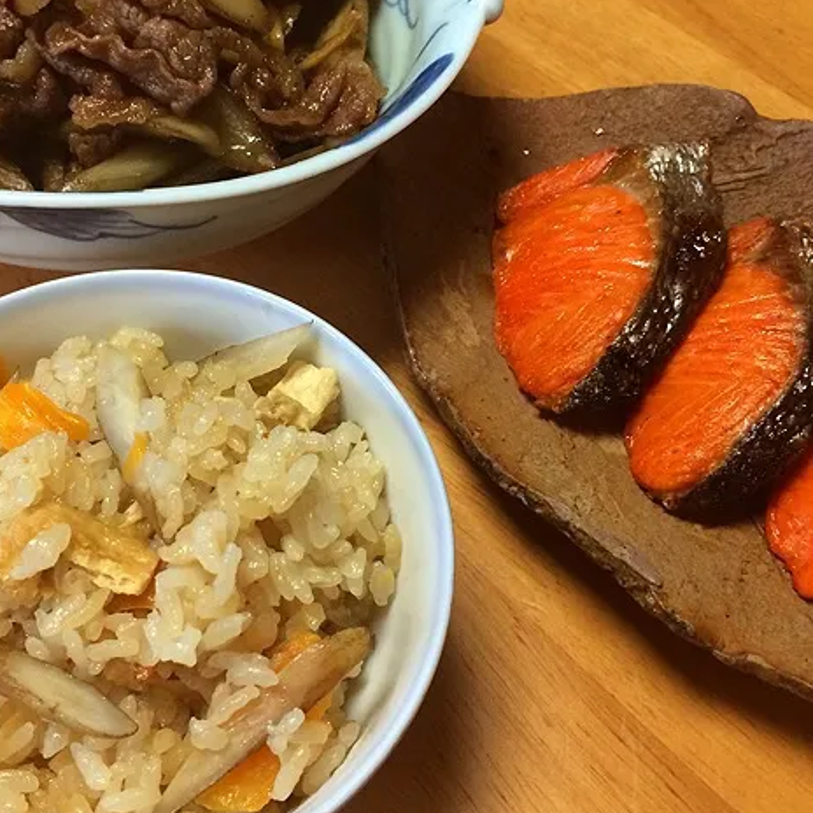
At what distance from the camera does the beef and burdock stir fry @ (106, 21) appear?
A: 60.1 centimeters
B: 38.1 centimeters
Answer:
B
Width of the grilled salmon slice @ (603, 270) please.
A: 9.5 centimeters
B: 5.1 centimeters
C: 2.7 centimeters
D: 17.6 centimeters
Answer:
B
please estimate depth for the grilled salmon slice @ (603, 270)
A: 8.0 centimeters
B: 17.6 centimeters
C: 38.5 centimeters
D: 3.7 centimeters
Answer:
C
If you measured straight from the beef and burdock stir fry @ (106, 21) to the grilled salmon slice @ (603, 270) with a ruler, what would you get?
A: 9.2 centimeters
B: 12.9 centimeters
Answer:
B
